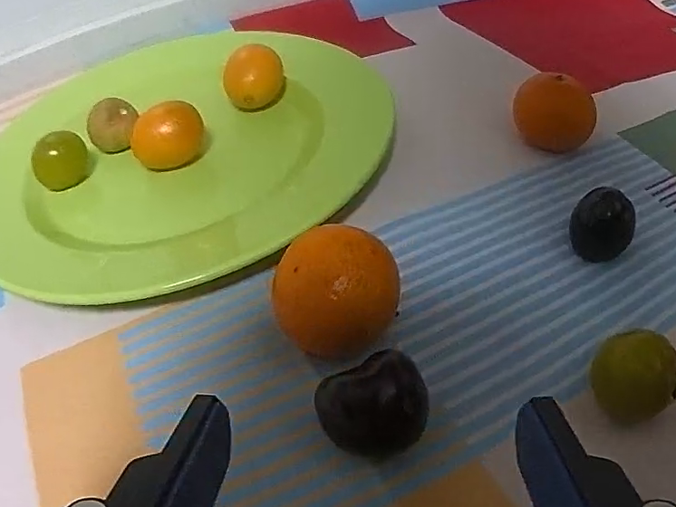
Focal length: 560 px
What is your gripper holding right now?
Nothing, it looks empty.
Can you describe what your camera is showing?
A green plate with four small fruits sits on a colourful patterned surface, with orange, dark and green fruits scattered around it and two dark gripper fingers at the bottom edge.
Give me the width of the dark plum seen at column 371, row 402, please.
approximately 3.0 cm
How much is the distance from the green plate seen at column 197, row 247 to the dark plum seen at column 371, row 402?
approximately 9.6 cm
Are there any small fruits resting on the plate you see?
Yes, there are small fruits on the plate.
